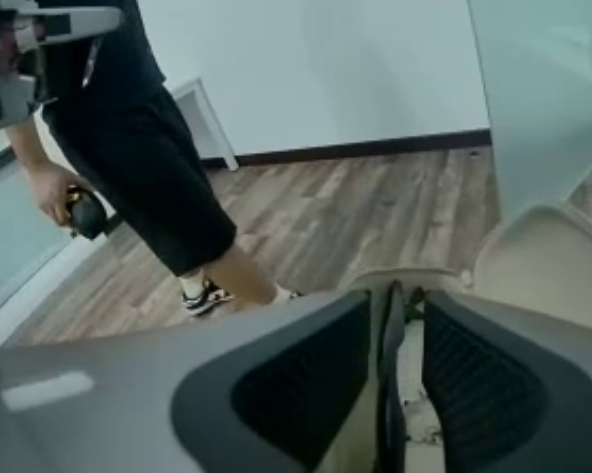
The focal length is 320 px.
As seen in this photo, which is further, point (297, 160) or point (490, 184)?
point (297, 160)

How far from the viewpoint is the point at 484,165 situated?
1.33 meters

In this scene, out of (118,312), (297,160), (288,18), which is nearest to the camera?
(288,18)

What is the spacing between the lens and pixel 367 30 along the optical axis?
1.30m

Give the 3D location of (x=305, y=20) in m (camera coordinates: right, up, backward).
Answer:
(-0.008, 1.083, -1.424)

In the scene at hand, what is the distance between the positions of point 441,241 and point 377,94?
2.810 feet

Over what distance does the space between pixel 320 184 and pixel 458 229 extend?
2.952 feet

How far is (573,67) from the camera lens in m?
0.65

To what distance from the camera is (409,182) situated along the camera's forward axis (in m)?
1.50

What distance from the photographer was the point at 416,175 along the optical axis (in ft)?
4.99

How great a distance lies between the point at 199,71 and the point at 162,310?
1.52 metres

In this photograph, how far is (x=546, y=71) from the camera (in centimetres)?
61.7

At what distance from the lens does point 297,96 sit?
1.81 m

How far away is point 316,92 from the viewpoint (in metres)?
1.71

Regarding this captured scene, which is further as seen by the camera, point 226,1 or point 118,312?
point 118,312

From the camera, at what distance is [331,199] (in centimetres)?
170.8

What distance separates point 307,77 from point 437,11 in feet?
2.69

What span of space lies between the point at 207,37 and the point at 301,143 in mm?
922

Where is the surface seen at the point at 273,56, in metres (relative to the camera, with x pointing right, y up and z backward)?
(-0.176, 1.001, -1.688)

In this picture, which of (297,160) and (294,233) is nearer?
(294,233)

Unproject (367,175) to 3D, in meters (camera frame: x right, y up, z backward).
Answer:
(0.379, 0.322, -1.715)

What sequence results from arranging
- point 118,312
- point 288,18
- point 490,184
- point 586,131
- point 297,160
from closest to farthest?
1. point 586,131
2. point 490,184
3. point 288,18
4. point 118,312
5. point 297,160

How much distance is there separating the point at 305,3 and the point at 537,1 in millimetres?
1195
